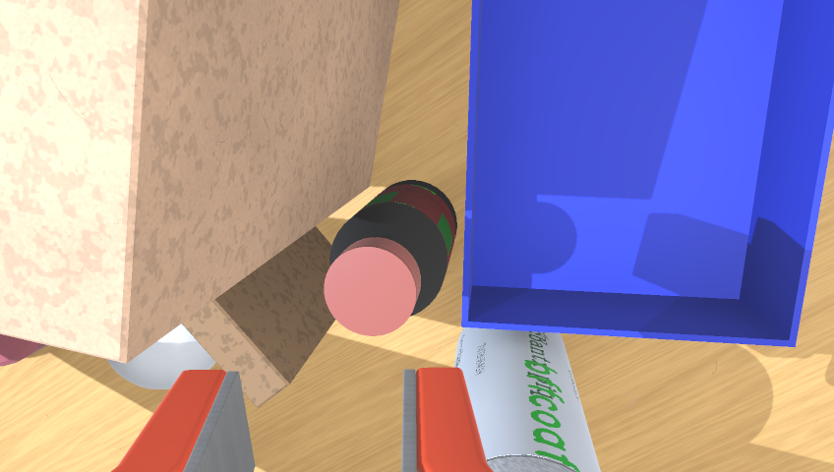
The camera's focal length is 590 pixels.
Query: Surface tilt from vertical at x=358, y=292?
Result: 90 deg
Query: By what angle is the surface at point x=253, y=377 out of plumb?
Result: 90 deg
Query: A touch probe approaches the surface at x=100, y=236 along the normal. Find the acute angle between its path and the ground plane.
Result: 90 deg
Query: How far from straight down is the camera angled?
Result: 15 deg
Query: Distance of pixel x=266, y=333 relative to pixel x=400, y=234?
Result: 0.056 metres
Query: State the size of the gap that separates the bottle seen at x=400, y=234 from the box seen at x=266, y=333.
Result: 0.017 metres
